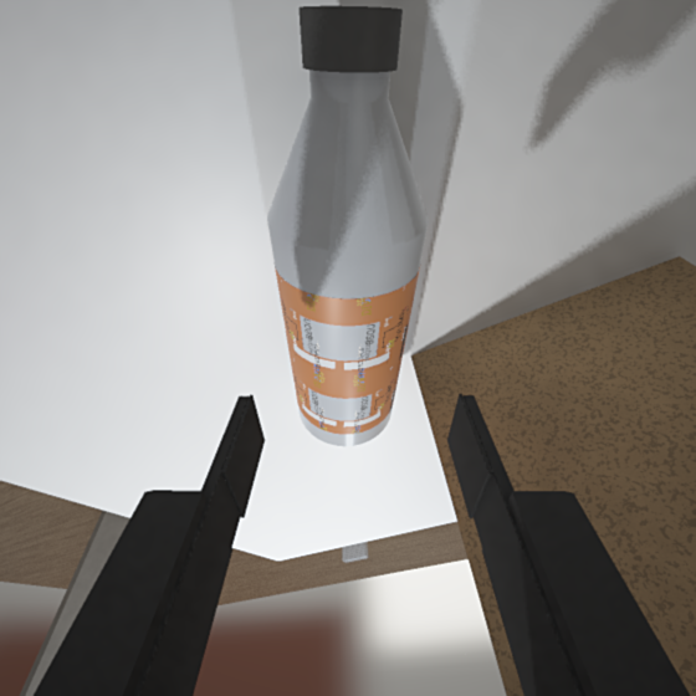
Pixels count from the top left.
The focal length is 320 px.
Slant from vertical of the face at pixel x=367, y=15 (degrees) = 77
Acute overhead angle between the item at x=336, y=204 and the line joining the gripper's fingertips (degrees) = 88
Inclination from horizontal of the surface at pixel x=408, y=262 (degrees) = 43
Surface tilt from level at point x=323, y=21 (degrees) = 33
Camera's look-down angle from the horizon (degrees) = 45
